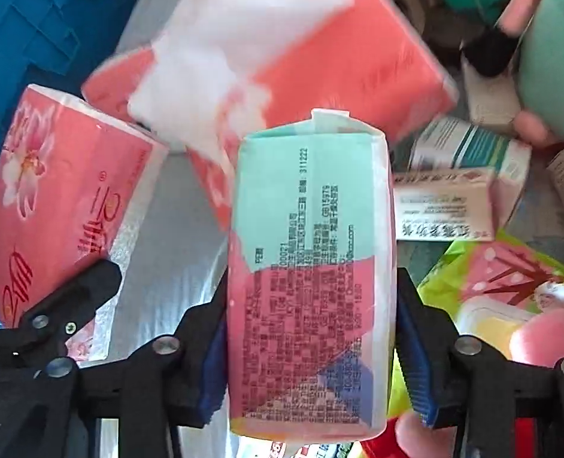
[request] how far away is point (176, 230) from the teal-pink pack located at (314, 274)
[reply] Approximately 19.7 centimeters
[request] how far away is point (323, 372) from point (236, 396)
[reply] Approximately 2.4 centimeters
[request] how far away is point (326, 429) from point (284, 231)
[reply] Approximately 5.4 centimeters
